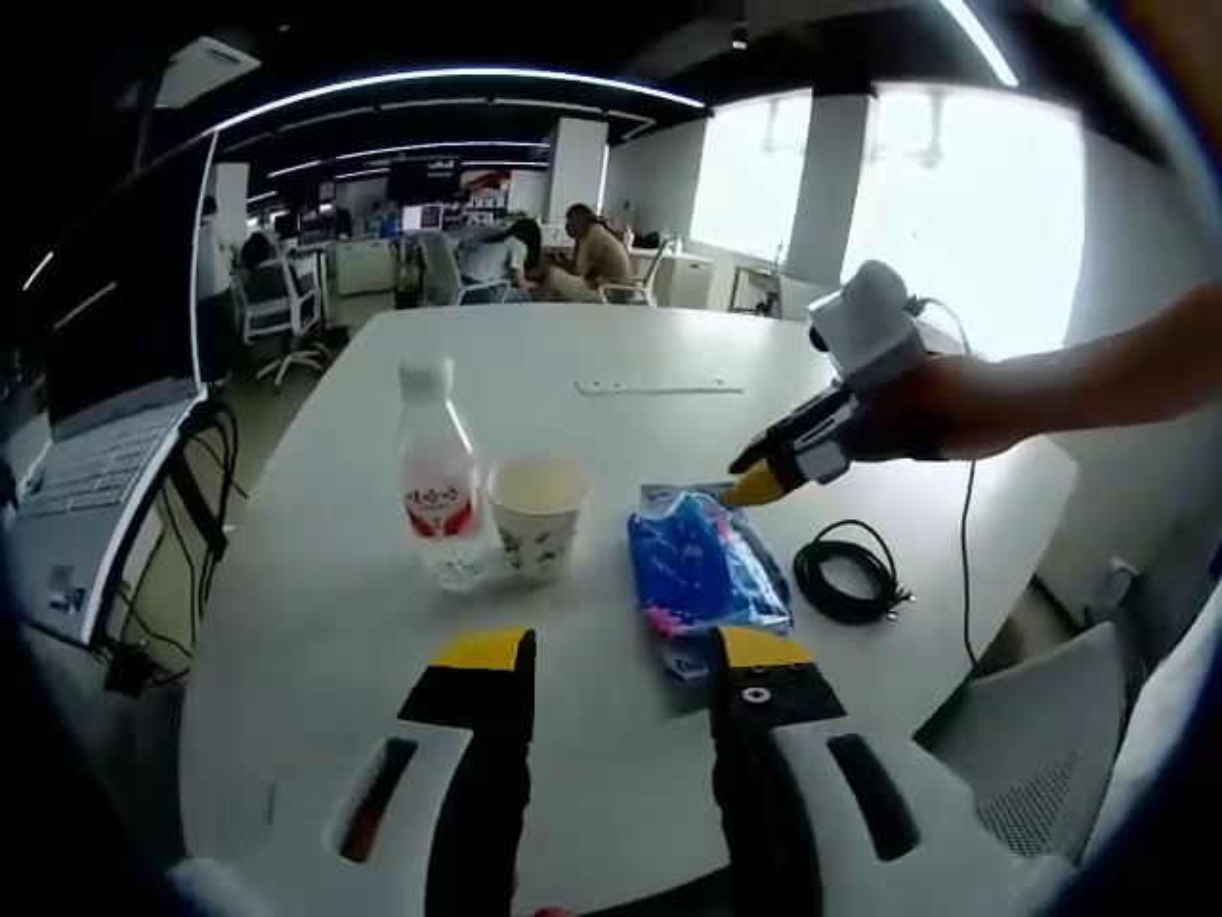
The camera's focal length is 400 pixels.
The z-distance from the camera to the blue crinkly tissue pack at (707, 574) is 29.4 cm.
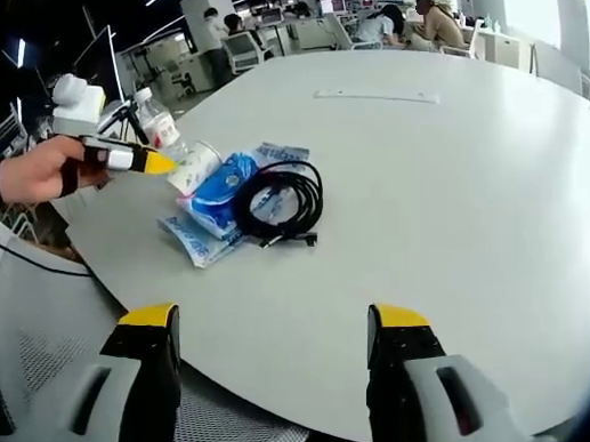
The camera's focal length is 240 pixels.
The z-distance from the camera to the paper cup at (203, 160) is 34.8 cm.
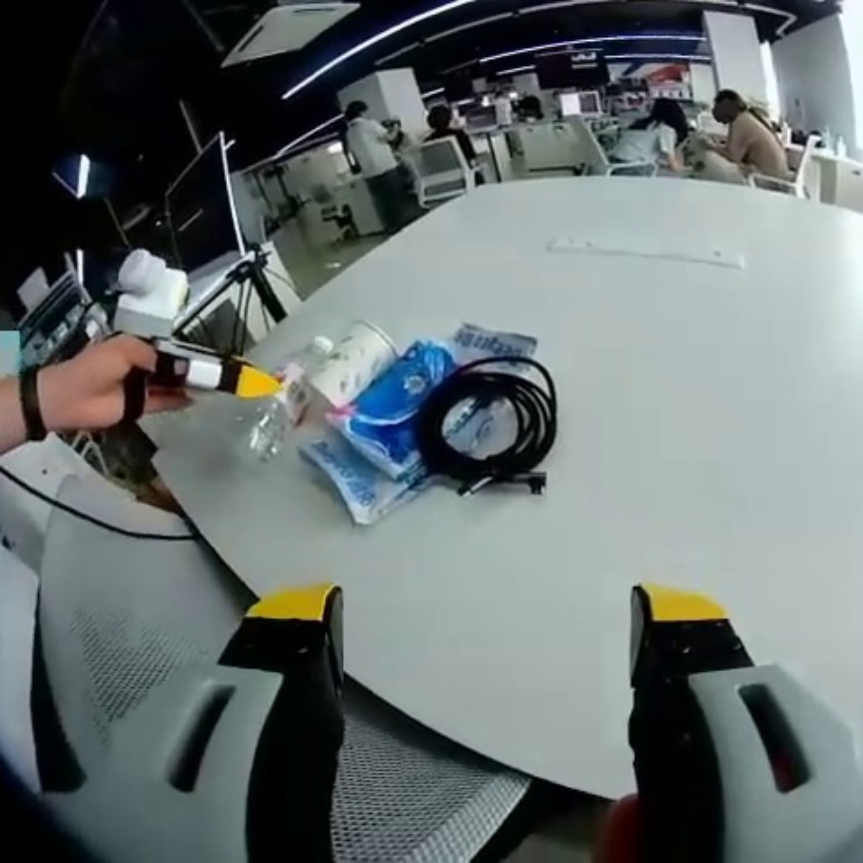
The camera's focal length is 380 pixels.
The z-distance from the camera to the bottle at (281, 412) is 35.4 cm.
